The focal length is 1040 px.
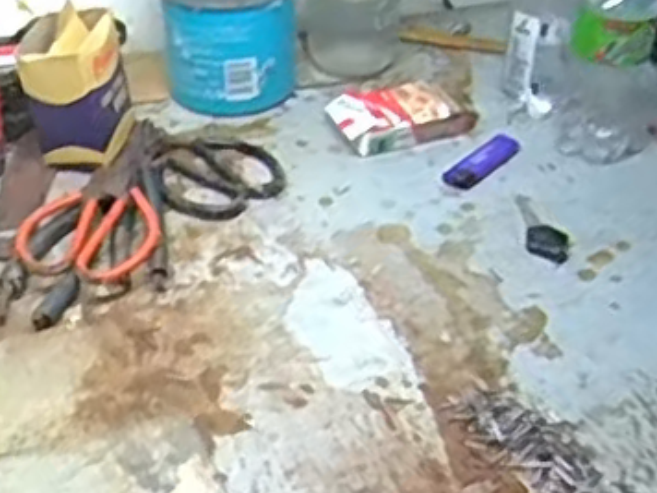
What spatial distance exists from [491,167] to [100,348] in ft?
1.11

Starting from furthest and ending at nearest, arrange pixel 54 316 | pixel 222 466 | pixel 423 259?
pixel 423 259
pixel 54 316
pixel 222 466

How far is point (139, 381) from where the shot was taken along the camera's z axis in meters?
0.64

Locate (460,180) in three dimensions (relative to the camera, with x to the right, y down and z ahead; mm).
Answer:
(100, -52, 808)

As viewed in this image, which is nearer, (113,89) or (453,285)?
(453,285)

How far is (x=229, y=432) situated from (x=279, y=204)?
0.738ft

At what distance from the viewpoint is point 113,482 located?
1.902 ft

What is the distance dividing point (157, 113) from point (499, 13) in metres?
0.36

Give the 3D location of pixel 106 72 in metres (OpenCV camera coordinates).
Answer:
(-0.174, -0.135, 0.793)

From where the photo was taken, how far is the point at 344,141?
0.84 metres

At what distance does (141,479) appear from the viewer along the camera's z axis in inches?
22.96

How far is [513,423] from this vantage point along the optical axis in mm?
627

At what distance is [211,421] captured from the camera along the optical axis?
2.033 ft

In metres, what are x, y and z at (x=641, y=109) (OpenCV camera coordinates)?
(0.243, -0.108, 0.840)

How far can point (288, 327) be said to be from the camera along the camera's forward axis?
2.254 ft

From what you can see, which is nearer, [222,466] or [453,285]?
[222,466]

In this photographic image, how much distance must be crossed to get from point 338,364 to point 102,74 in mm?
301

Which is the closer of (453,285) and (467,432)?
(467,432)

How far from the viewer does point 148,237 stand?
28.54 inches

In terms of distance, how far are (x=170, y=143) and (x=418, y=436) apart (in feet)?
1.12

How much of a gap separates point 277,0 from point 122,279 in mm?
263

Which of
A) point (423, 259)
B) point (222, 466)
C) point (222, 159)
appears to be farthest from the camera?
point (222, 159)

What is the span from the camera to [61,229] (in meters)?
0.73
